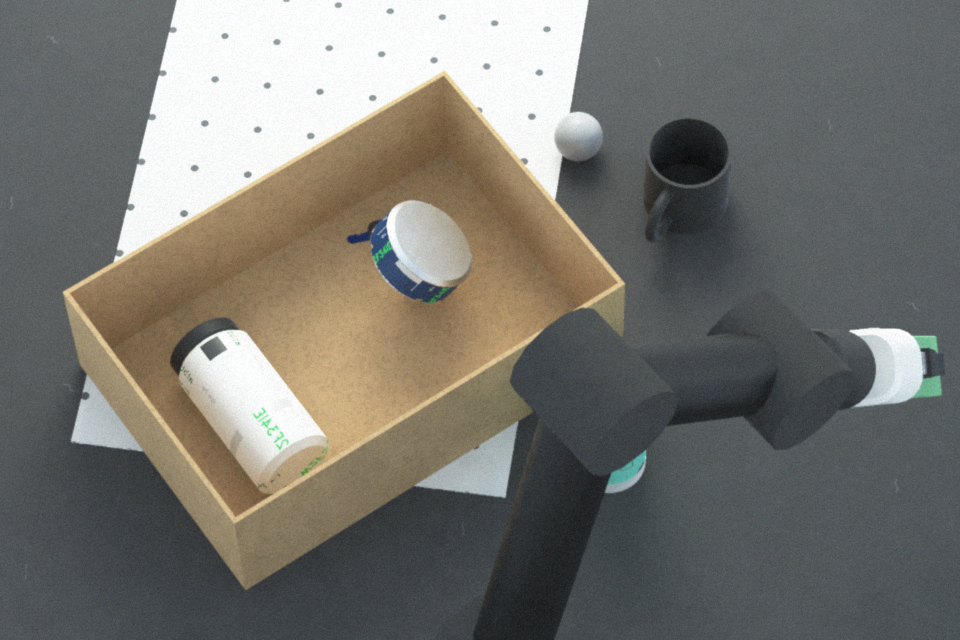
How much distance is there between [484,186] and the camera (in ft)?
9.692

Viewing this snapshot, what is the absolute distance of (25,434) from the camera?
2860 mm

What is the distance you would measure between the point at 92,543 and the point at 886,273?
0.715 m

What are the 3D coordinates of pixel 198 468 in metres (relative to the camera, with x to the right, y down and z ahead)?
(-0.224, 0.118, 2.704)

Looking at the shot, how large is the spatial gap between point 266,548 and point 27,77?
0.550 meters

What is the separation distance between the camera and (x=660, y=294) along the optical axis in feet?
9.577

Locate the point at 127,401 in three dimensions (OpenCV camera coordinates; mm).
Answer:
(-289, 67, 2795)

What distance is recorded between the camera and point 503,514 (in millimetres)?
2815

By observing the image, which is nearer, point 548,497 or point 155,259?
point 548,497

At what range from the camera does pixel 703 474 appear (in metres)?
2.830

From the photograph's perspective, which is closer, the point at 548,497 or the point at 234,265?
the point at 548,497

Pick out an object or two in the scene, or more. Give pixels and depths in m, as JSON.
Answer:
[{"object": "can", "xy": [420, 252], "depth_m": 2.831}]

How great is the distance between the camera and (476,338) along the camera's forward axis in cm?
289.5

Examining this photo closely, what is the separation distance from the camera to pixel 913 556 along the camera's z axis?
109.81 inches

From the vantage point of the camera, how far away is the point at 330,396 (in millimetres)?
2869

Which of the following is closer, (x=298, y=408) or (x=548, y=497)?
(x=548, y=497)

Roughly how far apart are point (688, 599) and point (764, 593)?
62 millimetres

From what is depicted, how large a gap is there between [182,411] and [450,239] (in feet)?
0.879
